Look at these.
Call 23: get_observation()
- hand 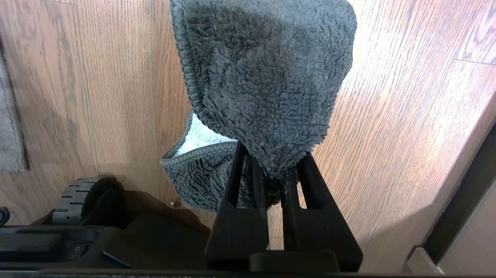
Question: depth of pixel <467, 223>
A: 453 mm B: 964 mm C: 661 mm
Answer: A

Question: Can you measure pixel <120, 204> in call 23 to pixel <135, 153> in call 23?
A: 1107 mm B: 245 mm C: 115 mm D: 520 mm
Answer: C

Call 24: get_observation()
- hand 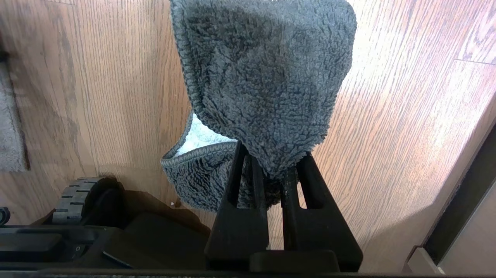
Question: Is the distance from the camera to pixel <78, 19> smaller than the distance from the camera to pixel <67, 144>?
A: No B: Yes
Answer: B

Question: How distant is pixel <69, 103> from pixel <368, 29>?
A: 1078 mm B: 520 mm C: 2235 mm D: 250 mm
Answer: B

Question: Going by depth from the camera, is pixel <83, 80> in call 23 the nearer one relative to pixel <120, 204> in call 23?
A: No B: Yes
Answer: B

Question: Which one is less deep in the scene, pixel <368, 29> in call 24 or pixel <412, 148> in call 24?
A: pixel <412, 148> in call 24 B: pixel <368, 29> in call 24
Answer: B

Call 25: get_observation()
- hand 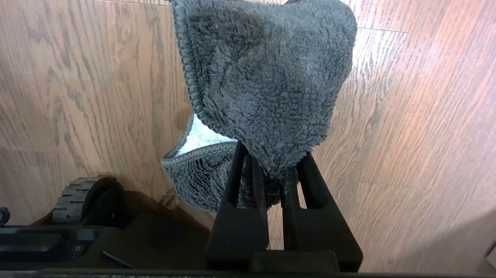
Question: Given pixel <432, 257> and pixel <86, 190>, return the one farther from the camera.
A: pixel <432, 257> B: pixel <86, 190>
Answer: A

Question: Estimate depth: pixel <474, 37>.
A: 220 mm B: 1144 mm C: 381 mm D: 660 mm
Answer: C

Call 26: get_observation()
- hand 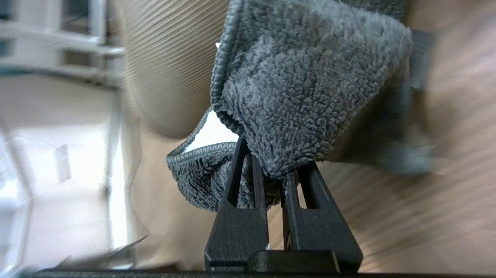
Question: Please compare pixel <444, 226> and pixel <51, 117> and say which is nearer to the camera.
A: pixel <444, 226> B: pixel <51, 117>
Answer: A

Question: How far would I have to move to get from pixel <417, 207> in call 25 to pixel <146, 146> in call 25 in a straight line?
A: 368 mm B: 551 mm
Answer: B

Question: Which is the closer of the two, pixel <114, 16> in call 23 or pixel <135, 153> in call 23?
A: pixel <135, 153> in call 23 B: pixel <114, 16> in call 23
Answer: B

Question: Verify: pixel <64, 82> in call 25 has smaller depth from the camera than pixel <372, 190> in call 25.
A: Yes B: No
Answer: A

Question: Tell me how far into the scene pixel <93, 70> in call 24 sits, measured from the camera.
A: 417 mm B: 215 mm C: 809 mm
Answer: A

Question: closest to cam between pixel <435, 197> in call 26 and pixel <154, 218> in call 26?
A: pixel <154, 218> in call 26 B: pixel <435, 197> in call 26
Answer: B

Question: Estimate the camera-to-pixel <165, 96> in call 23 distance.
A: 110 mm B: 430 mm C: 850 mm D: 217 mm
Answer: B

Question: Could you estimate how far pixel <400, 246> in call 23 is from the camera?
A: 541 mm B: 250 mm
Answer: A

